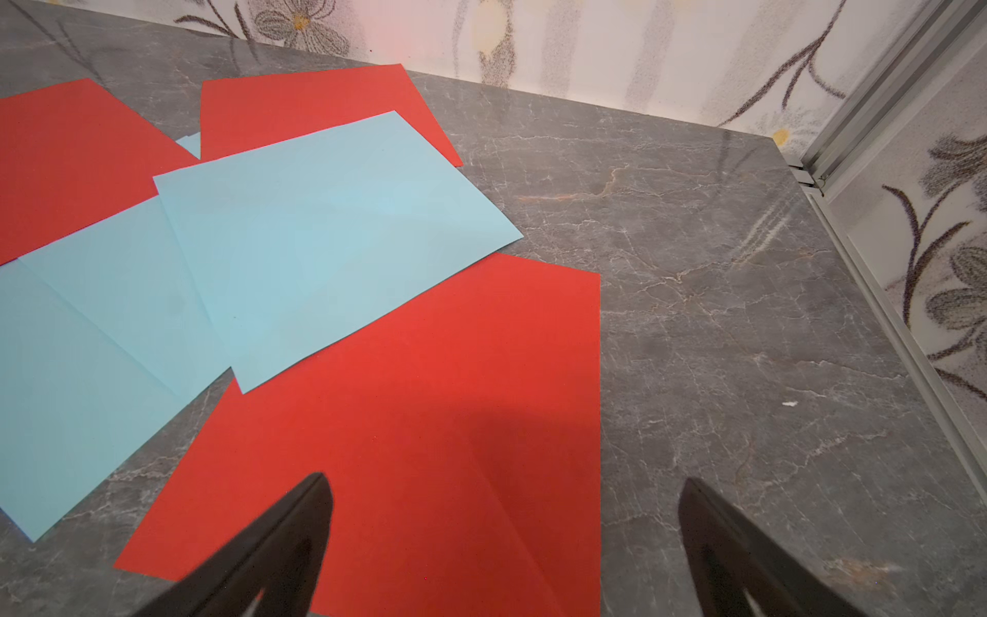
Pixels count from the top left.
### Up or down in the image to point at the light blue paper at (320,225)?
up

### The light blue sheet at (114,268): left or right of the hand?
left

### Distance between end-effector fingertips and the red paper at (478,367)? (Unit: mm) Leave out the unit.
106

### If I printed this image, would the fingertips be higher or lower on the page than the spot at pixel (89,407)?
lower

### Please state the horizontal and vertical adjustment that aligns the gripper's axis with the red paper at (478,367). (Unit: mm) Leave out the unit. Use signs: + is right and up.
[-14, -33]

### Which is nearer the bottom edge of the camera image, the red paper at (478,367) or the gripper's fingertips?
the gripper's fingertips

